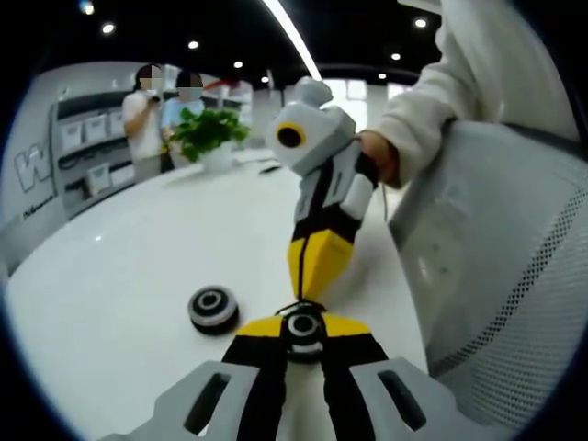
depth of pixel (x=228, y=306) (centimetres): 13
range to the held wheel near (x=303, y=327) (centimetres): 12
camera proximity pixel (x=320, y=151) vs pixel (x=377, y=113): pixel (x=320, y=151)
